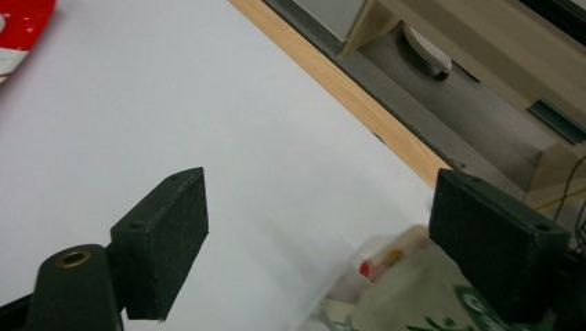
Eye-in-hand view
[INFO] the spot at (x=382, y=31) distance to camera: 1739 mm
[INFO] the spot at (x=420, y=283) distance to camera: 198 mm
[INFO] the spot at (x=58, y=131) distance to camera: 289 mm
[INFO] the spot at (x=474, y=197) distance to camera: 79 mm
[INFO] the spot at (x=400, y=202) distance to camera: 374 mm
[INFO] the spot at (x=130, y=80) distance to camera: 346 mm
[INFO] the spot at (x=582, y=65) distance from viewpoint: 1006 mm
